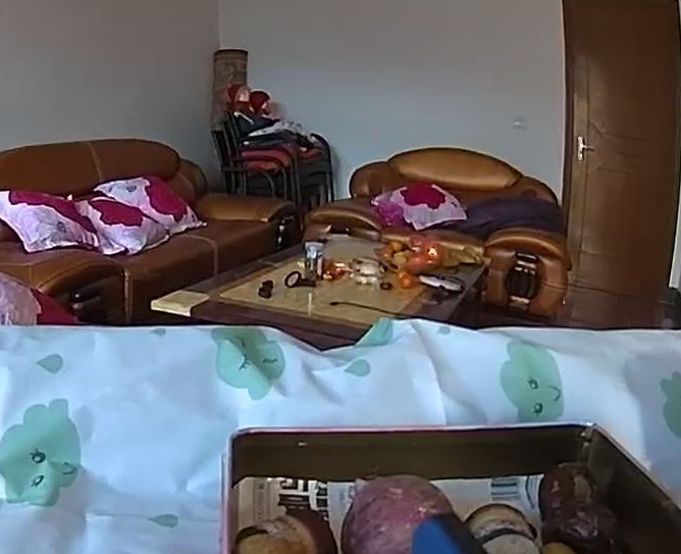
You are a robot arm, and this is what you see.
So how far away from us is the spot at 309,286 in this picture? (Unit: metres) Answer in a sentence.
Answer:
The camera is separated from the spot at 309,286 by 1.97 m.
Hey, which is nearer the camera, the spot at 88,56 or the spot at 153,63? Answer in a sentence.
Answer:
Of the spot at 88,56 and the spot at 153,63, the shallower in depth is the spot at 88,56.
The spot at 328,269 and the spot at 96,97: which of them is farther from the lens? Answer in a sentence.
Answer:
Out of the spot at 328,269 and the spot at 96,97, the one further from the camera is the spot at 96,97.
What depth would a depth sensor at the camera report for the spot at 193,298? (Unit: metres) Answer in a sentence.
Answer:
The range from the camera to the spot at 193,298 is 1.79 m.
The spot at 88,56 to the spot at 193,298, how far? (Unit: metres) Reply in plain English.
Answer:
Straight-line distance, the spot at 88,56 to the spot at 193,298: 2.22 m.
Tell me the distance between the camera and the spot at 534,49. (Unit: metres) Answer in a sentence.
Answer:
Looking through the camera, the spot at 534,49 is about 4.08 m away.
